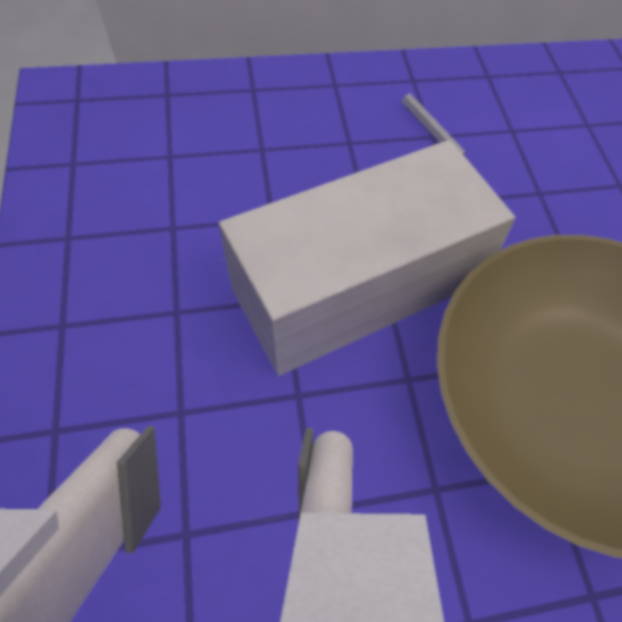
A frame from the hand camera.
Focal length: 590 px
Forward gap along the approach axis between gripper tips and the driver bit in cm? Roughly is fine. 27 cm
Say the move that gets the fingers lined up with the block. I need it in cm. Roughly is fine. 3 cm to the right / 3 cm up
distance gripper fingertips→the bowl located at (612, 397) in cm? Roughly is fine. 21 cm
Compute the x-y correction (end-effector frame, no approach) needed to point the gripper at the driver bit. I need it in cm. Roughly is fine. 7 cm to the right / 9 cm up
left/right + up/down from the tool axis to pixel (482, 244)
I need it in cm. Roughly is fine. 8 cm to the right / 3 cm up
